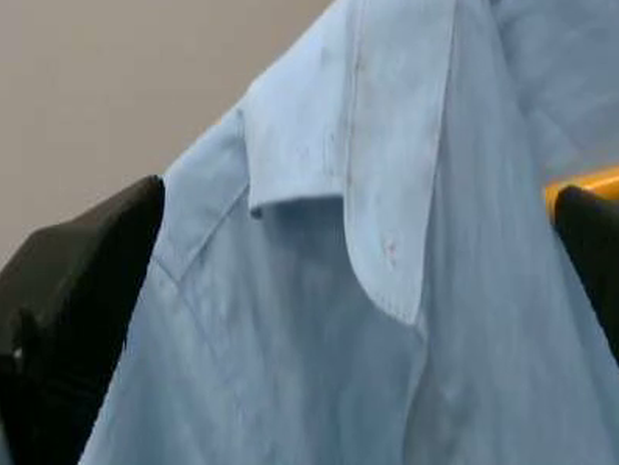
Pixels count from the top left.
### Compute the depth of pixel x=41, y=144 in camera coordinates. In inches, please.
Roughly 20.0 in.

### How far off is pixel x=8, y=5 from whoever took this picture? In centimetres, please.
About 50.0 cm.

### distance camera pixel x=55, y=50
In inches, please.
20.6 in, roughly.

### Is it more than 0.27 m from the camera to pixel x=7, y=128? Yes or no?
Yes.

